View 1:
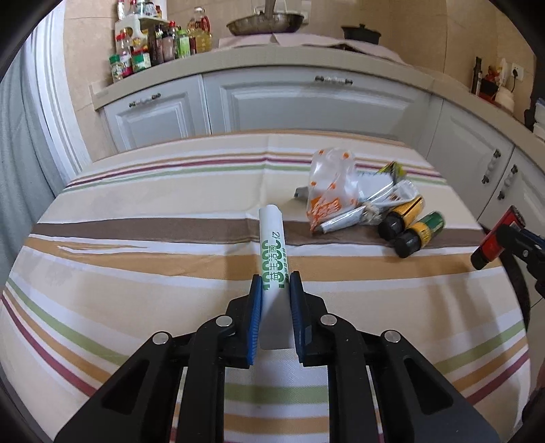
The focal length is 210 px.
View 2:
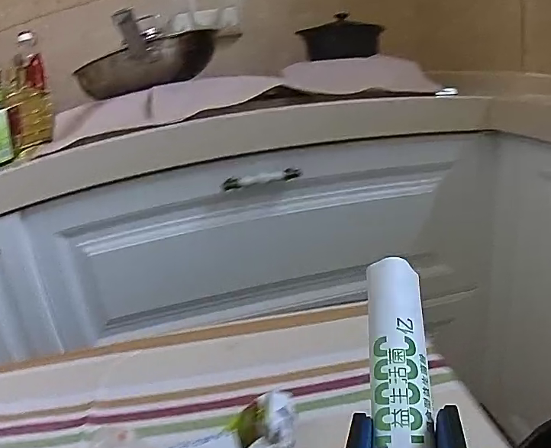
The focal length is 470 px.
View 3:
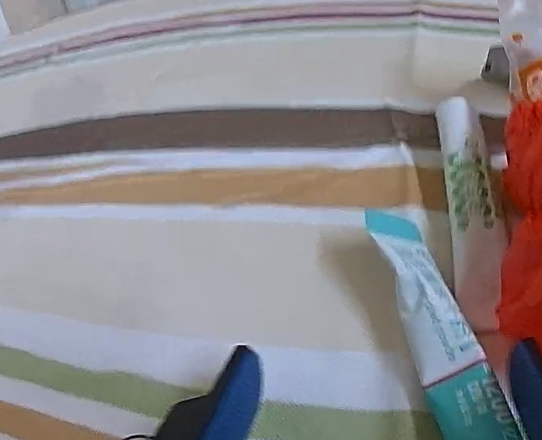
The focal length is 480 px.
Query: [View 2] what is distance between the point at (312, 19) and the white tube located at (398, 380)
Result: about 123.9 cm
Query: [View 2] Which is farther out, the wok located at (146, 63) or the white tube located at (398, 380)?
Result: the wok
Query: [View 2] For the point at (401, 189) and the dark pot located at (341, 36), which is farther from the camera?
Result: the dark pot located at (341, 36)
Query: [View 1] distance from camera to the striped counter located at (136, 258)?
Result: about 16.2 cm
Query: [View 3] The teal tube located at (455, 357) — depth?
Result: about 10.9 cm
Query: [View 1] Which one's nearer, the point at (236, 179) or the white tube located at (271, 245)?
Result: the white tube located at (271, 245)
